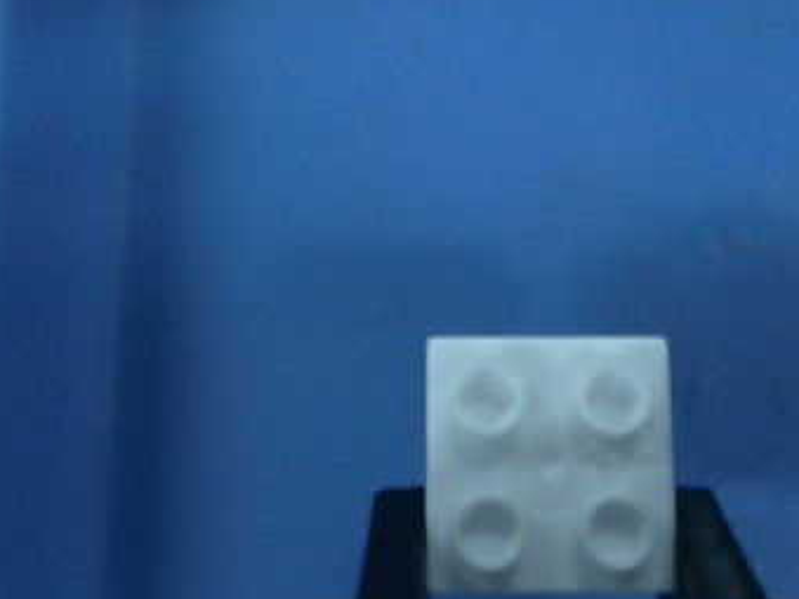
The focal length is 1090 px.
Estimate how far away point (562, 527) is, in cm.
14.3
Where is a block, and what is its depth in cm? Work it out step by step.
Location: (550, 446)
Edge pixels: (549, 338), (549, 590)
Span in the image = 590 - 338 = 252 px
Real span: about 3.2 cm
Depth = focal length * real span / span in the image = 1090 * 3.2 / 252 = 13.8 cm
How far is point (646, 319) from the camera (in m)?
0.19
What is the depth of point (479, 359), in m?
0.15
